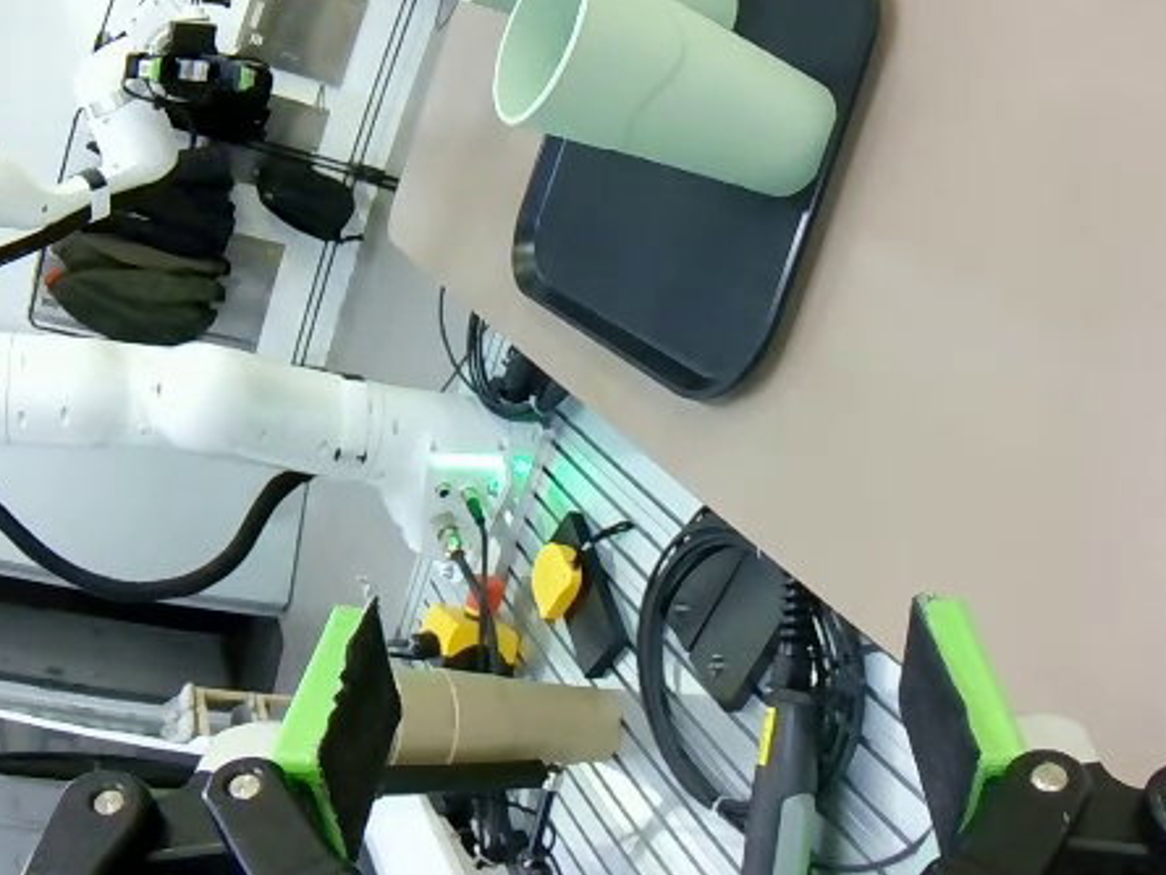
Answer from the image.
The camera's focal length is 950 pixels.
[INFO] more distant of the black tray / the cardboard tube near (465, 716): The cardboard tube.
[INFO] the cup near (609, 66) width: 2.9 inches.
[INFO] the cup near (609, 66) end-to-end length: 6.7 inches.
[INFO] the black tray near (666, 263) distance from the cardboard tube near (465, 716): 15.0 inches.
